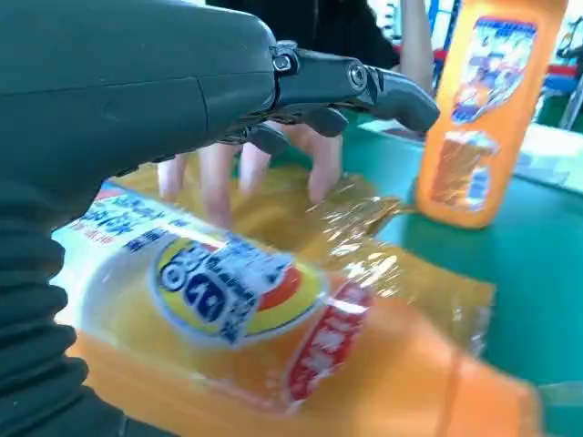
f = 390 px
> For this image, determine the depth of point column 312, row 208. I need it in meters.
0.373 meters
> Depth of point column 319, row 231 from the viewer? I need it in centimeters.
32.9 centimeters
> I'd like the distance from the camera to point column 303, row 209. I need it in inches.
14.4 inches
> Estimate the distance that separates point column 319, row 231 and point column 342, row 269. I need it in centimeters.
5.7 centimeters
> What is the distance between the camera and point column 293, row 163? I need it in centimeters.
48.3 centimeters
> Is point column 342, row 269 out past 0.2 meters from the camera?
Yes
